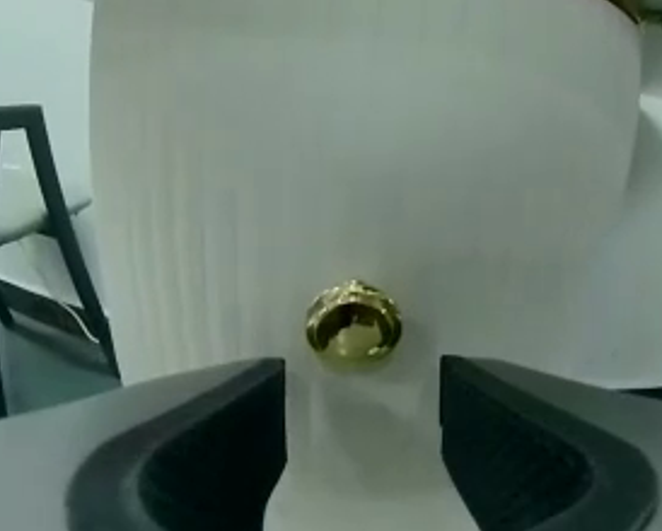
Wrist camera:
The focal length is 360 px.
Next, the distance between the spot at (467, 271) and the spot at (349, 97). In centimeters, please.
Around 7.1cm

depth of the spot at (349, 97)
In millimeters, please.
Around 100mm

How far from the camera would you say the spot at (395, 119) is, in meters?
Around 0.101m

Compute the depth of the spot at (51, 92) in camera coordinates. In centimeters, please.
Around 72.5cm

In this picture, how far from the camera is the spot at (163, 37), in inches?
Around 4.2in

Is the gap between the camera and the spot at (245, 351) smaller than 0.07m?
No

